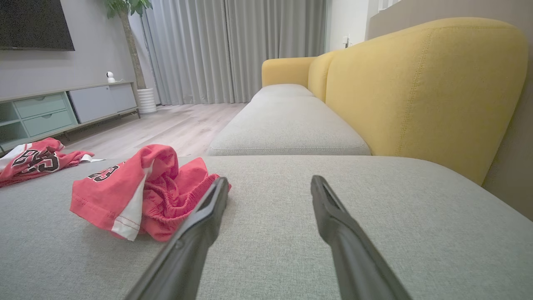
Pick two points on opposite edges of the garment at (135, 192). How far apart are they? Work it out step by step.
Actual span ≈ 11.8 cm
Endpoints: (107, 229), (171, 147)
Span in pixels = sqrt((171 - 107)^2 + (229 - 147)^2) = 104 px
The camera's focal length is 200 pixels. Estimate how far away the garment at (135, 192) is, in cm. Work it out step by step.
Depth = focal length * actual span / span in pixels = 200 * 11.8 / 104 = 22.7 cm
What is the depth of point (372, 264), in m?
0.060
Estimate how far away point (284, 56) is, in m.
3.454
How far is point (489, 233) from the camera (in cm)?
24.4
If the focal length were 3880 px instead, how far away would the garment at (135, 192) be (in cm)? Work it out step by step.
Depth = focal length * actual span / span in pixels = 3880 * 11.8 / 104 = 440.2 cm
